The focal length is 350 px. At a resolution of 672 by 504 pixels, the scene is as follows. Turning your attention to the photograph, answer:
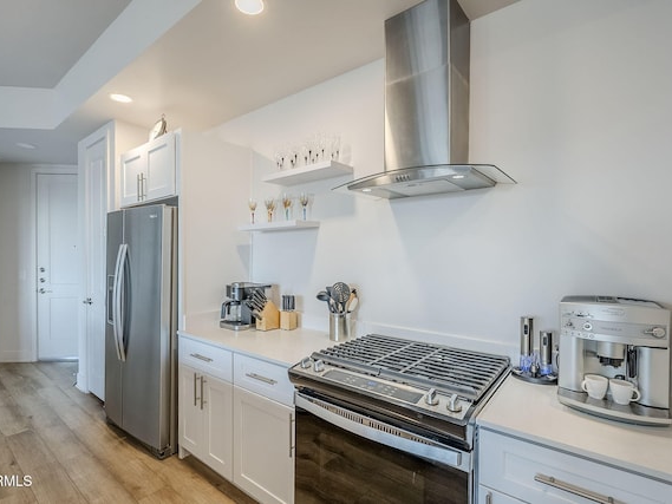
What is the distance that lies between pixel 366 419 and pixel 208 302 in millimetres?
1653

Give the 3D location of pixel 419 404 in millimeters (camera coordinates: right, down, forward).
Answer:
(284, 518, 1197)

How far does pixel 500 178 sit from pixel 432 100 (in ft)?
1.56

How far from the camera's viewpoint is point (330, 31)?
1835 mm

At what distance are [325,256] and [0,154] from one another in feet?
14.4

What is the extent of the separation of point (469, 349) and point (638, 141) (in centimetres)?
112

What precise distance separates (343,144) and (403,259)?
854mm

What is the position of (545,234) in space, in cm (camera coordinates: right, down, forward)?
(93, -8, 159)

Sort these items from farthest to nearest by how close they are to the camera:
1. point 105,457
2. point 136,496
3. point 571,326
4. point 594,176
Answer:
point 105,457
point 136,496
point 594,176
point 571,326

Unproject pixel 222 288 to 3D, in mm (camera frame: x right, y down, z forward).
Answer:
(-877, 282, 2662)

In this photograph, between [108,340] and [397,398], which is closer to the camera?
[397,398]

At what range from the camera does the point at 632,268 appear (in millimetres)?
1411

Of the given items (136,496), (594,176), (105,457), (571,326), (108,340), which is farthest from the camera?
(108,340)

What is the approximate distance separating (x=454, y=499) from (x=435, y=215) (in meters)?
1.27

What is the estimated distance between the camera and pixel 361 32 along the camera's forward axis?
1.86m

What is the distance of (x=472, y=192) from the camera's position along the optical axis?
1.78 metres

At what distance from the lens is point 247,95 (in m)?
2.58

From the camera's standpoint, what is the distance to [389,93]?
5.87ft

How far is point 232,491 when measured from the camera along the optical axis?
2.05m

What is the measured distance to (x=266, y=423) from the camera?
5.82 feet

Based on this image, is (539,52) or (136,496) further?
(136,496)

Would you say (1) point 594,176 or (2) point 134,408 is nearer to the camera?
(1) point 594,176

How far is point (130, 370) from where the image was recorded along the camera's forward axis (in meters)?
2.51
